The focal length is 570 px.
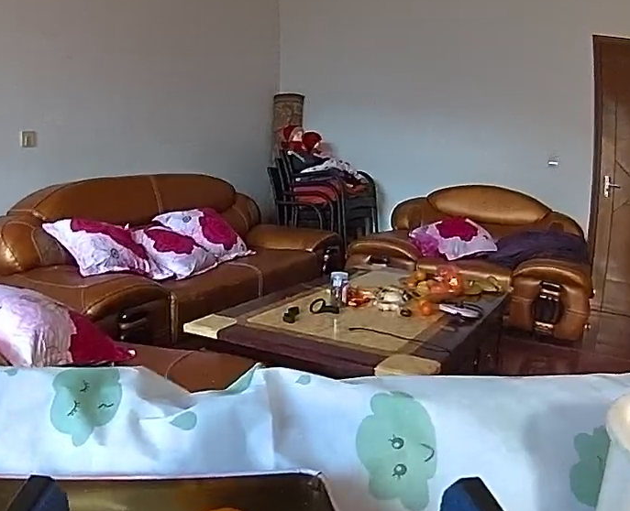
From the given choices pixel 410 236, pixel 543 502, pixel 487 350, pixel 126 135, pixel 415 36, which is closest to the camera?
pixel 543 502

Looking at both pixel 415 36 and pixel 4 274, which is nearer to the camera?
pixel 4 274

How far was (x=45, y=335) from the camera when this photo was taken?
4.141 ft

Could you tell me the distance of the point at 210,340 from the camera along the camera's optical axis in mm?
1659

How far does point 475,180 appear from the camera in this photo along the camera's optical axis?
421.9 centimetres

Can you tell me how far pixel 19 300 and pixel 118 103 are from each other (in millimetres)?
2229

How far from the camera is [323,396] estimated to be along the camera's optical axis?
30.2 cm

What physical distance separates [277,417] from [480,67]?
14.249 feet

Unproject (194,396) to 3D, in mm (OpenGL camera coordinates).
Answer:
(-69, -81, -311)

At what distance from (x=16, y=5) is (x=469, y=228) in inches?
118.20

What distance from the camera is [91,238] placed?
2.357 meters

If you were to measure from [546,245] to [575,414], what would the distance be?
11.008 feet

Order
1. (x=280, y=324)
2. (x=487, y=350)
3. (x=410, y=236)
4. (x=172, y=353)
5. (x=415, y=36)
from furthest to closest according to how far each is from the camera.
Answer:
(x=415, y=36) → (x=410, y=236) → (x=487, y=350) → (x=280, y=324) → (x=172, y=353)

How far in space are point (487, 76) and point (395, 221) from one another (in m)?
1.380

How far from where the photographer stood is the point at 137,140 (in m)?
3.363

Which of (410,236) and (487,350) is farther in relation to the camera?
(410,236)

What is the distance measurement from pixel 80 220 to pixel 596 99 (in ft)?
11.979

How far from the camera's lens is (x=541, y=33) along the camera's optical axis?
3887 millimetres

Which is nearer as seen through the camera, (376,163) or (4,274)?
(4,274)

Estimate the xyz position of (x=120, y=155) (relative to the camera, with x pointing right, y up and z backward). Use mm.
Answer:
(-1159, 633, -3249)

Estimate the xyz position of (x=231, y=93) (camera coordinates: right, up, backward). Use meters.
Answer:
(-0.616, 1.260, -4.203)

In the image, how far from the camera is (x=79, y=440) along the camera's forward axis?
0.262 m

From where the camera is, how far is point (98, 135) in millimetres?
3081
